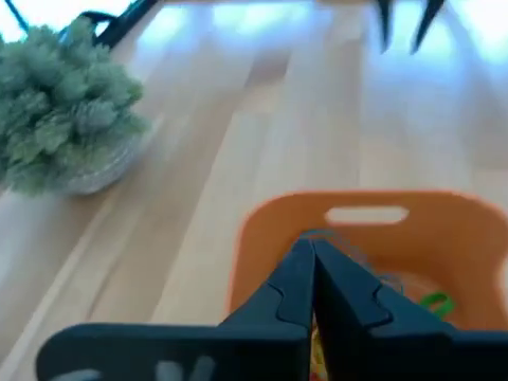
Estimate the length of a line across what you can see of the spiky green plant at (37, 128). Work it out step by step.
Real size ≈ 12.0 cm
Opposite edges: (36, 28), (38, 192)
Size in the image = √((38 - 36)² + (192 - 28)²) = 164 px
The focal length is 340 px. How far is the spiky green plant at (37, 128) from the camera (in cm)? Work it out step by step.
Depth = focal length · real size / size in the image = 340 · 12.0 / 164 = 24.9 cm
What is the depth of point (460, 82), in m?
0.382
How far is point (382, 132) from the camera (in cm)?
34.1
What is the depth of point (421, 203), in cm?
19.4
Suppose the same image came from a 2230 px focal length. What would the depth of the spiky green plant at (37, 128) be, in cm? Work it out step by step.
Depth = focal length · real size / size in the image = 2230 · 12.0 / 164 = 163.2 cm
